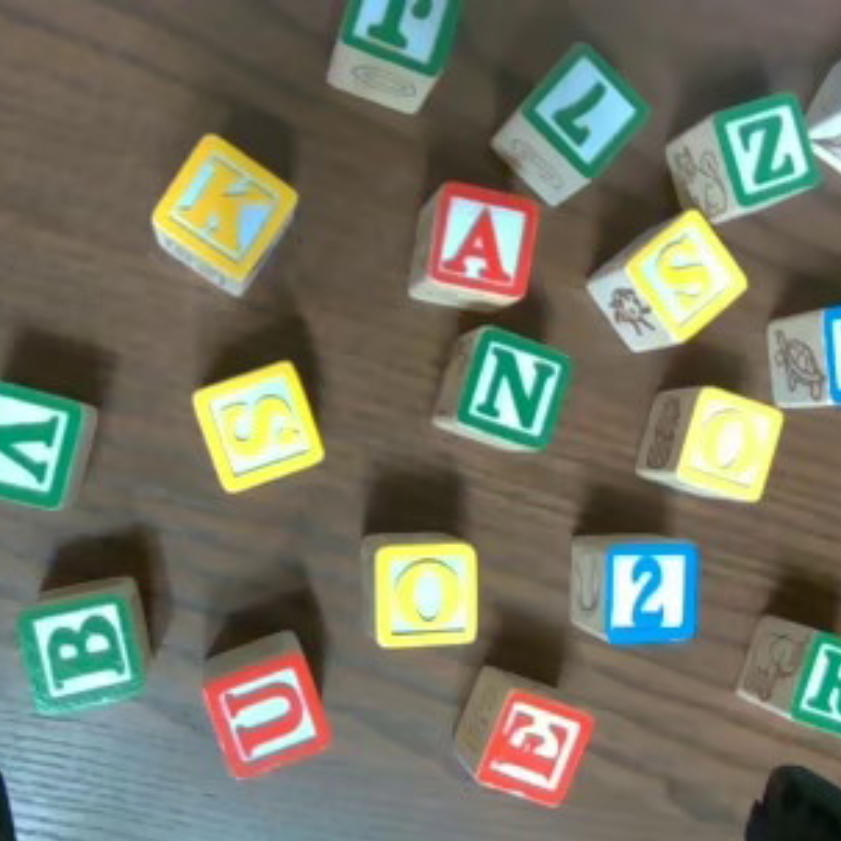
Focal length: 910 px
Question: If the yellow block at <262, 431> were pushed to the right in the image, would it end up nearer the photo's centre?
Answer: yes

Question: If the green-framed cube at <500, 401> started tipping sideways toward the green-edged cube at <20, 456>, which side of the green-framed cube at <500, 401>, left or right as the camera sees it, would need a brace?
Answer: left

Question: After a vertical flip (top swapped with bottom), which half of the image would the green-edged cube at <20, 456> be in, right or left?
Answer: left

Question: If the image were flipped left-to-right, on which side of the green-framed cube at <500, 401> would the yellow block at <262, 431> be, left or right?
Answer: right

